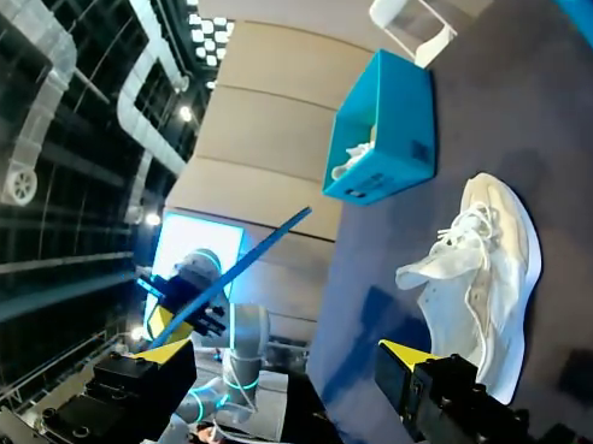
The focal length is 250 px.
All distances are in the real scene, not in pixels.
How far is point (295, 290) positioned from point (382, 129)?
186.0cm

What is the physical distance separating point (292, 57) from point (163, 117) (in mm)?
4795

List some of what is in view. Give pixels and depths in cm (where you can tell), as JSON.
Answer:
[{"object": "shoe", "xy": [486, 264], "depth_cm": 19.0}, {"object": "insole", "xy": [246, 264]}]

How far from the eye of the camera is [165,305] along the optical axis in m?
0.289

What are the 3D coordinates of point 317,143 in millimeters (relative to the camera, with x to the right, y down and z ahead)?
(212, -782, 2443)

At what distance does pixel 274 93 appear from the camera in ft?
7.793

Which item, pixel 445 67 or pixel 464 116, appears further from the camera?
pixel 445 67

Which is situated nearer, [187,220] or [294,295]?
[187,220]

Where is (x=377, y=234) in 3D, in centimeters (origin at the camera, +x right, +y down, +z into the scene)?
(21.4, 2.8, 64.4)

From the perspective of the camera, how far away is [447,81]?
1.363 feet

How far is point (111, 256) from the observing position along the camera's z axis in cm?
514.1

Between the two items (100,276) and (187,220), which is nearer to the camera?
(187,220)

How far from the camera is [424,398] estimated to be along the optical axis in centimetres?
5.9

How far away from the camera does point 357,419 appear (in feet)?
1.438

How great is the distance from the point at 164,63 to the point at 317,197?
5.317m

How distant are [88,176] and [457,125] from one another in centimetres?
587.5

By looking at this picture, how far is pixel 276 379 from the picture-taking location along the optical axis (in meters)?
1.207

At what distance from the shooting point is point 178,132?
5858 mm
